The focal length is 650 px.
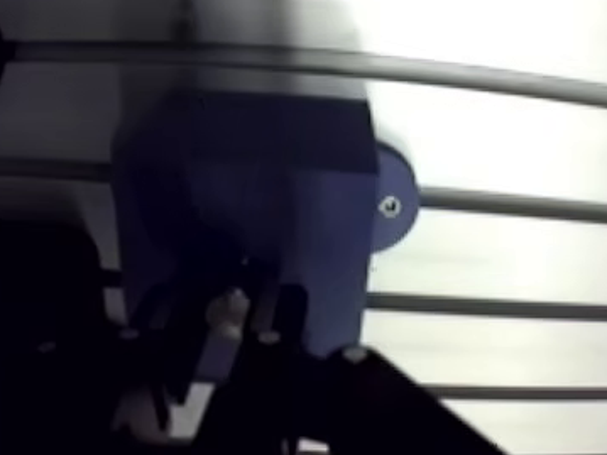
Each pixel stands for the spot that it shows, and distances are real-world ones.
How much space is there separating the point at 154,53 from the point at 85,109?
1.40 inches

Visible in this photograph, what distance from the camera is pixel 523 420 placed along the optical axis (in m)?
0.30

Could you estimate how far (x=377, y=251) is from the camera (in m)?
0.25

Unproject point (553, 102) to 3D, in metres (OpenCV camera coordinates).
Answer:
(0.095, -0.048, 0.231)

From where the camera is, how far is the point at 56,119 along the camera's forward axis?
0.797ft

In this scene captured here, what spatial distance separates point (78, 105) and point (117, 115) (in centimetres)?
1.7

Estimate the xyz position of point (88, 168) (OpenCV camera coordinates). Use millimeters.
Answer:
(-89, -24, 258)

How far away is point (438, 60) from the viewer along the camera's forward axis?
0.23 metres

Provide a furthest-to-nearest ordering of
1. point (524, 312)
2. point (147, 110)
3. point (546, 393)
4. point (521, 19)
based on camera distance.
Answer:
1. point (546, 393)
2. point (524, 312)
3. point (147, 110)
4. point (521, 19)

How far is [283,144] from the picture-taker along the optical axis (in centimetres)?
19.0

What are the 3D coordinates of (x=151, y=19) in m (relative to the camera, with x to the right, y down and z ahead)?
(-0.056, -0.075, 0.223)

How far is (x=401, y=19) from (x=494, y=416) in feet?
0.65

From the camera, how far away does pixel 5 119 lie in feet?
0.80

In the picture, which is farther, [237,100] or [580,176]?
[580,176]

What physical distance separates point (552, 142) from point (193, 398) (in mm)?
200

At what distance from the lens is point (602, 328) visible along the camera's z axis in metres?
0.28

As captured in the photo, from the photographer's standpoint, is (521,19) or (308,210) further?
(521,19)

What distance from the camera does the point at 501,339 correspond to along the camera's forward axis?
0.28 metres

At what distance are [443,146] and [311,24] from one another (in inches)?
2.66

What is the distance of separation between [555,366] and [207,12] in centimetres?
22.1

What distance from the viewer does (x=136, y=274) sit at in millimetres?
190

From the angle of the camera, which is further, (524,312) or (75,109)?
(524,312)

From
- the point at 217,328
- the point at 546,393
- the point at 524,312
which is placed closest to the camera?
the point at 217,328
